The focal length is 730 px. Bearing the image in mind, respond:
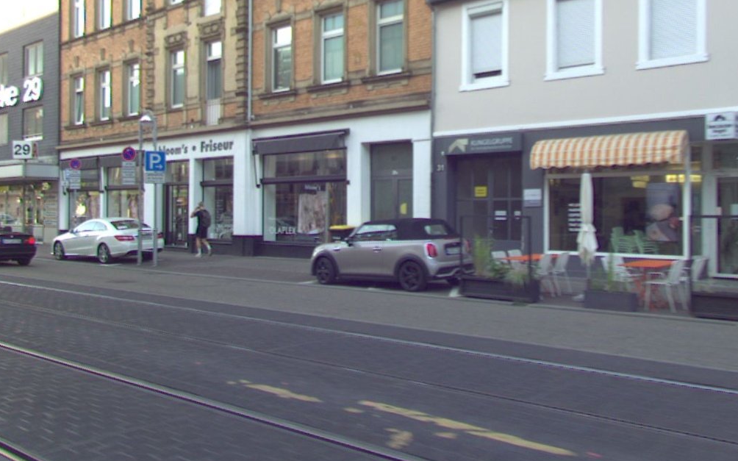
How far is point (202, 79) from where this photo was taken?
84.9 ft

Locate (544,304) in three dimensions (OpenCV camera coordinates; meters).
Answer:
(3.00, 1.23, 12.64)

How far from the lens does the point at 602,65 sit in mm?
16298

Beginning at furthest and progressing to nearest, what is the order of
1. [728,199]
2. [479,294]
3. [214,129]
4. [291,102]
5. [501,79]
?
[214,129]
[291,102]
[501,79]
[728,199]
[479,294]

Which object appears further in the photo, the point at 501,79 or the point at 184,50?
the point at 184,50

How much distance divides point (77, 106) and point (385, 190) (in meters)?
18.0

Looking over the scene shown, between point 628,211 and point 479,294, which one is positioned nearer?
point 479,294

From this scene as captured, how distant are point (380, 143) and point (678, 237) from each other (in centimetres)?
871

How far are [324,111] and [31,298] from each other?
1167cm

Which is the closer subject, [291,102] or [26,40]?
[291,102]

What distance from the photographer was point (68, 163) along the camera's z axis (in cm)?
2791

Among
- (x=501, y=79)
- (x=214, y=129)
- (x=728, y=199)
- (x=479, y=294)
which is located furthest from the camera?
(x=214, y=129)

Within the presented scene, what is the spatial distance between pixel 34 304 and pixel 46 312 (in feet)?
4.30

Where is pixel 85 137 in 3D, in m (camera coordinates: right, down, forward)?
(-12.38, -3.92, 31.75)

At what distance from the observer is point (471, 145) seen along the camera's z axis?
18.4 m

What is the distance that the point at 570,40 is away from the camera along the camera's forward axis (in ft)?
55.8

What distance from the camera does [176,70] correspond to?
2715 centimetres

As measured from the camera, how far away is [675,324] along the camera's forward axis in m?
10.3

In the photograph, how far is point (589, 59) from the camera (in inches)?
657

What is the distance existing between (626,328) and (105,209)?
25.7m

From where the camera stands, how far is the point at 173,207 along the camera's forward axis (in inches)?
1127

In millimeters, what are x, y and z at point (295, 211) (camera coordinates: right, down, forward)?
(-2946, -752, 29092)

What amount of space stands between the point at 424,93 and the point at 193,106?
1026cm
